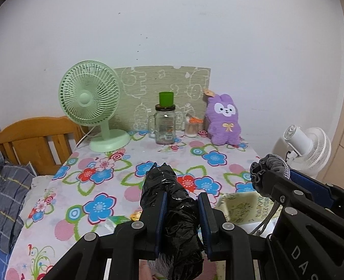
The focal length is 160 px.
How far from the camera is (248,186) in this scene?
0.37 m

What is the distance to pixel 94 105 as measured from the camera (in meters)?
0.43

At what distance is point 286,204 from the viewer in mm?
73

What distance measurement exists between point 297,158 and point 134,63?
893mm

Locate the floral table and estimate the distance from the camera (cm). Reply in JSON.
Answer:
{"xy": [98, 180], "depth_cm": 39.9}

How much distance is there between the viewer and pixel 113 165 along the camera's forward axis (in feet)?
1.53

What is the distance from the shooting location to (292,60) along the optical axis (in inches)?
21.85

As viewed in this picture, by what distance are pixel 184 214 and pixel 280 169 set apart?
0.09 metres

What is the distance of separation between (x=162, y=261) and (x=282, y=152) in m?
0.99

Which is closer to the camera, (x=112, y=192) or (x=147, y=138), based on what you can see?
(x=112, y=192)

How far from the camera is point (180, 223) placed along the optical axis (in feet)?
0.29

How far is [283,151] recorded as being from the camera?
2.600ft

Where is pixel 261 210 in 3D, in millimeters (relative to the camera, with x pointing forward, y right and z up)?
(235, 165, -127)

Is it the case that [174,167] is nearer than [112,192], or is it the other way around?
[112,192]

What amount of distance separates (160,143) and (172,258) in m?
0.52

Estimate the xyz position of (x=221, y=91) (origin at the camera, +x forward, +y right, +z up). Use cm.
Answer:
(64.6, 21.2, 21.8)

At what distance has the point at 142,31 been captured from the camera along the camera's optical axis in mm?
521

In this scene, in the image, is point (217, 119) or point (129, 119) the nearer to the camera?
point (217, 119)

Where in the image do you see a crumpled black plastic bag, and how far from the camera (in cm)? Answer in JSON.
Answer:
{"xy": [176, 222], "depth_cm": 9.0}
